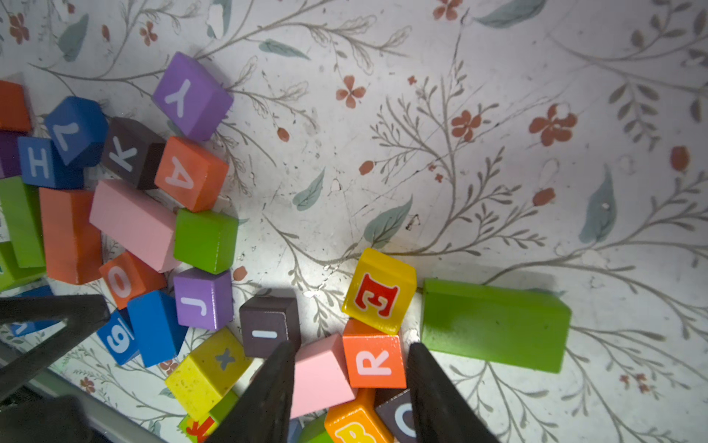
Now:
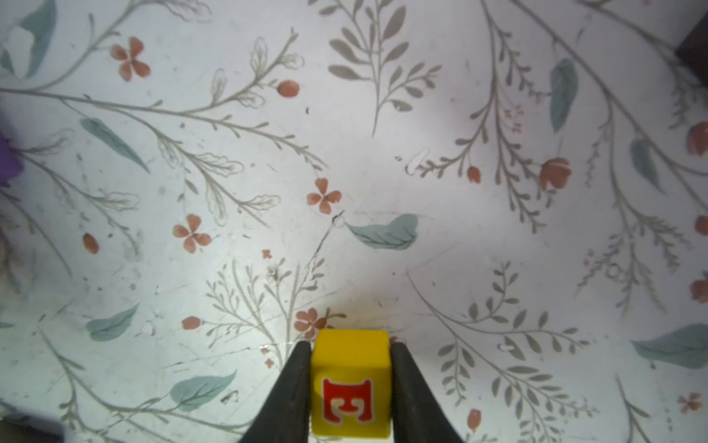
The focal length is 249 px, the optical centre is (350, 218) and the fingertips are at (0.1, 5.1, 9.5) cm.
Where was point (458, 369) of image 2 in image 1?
[639, 109]
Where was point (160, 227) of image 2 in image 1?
[326, 97]
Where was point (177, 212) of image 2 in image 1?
[336, 80]
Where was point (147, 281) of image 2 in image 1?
[327, 146]
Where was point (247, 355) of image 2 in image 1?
[418, 177]
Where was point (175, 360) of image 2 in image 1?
[361, 204]
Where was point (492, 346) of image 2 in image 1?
[673, 67]
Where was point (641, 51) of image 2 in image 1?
out of view
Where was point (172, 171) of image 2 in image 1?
[325, 50]
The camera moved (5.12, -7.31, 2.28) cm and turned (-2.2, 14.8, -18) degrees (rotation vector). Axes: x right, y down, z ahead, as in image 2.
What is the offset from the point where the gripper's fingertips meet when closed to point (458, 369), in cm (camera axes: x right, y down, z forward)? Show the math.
In image 1: (639, 109)
Lens distortion: small, but non-square pixels can throw off triangulation
Depth ≈ 10.8 cm
Right of the camera ≈ 4.7 cm
Down from the camera ≈ 6.2 cm
Offset = (right, down, depth) − fingertips = (4.7, 6.2, 10.8) − (0.1, 5.1, 9.5) = (4.6, 1.1, 1.3) cm
Is that point where the fingertips would close? maybe
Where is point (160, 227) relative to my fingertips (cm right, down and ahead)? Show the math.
In image 1: (326, 97)
Lens distortion: small
Corrected for the turn = (326, 97) rotated by (2.2, -14.8, 18) degrees = (302, 68)
Shift in y = 68 − 227 = -159 px
Pixels from centre = 68 − 218 = -150 px
Depth = (focal length × move down − pixels from centre × move ahead) ÷ shift = (249 × (-7.31) − (-150) × 2.28) ÷ (-159) = (-1820.19 − (-342)) ÷ (-159) = -1478.19 ÷ (-159) = 9.3 cm
Right of the camera = (x − centre x) × depth ÷ focal length = (160 − 350) × 9.3 ÷ 249 = -7.1 cm
Down from the camera = (y − centre y) × depth ÷ focal length = (227 − 218) × 9.3 ÷ 249 = 0.3 cm
Offset = (right, down, depth) − fingertips = (-7.1, 0.3, 9.3) − (0.1, 5.1, 9.5) = (-7.2, -4.8, -0.2) cm
Is that point where the fingertips would close? no
